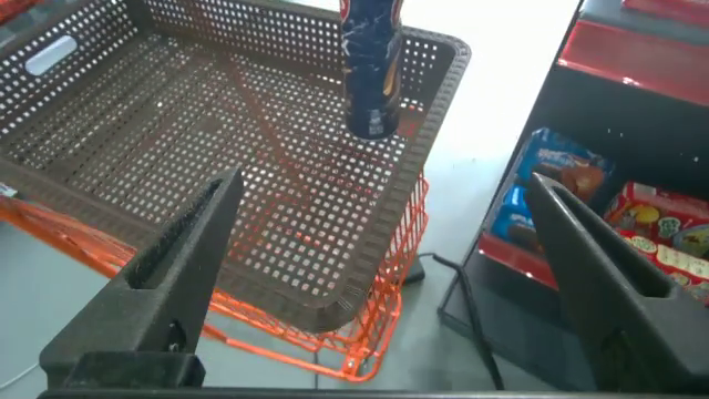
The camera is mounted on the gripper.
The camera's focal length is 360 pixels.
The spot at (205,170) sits 0.429 m from the camera.
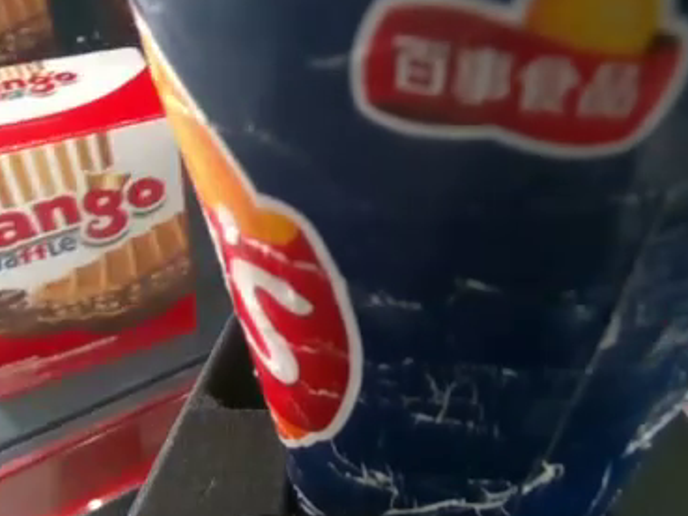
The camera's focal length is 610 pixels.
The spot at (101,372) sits 0.290 m from the camera.
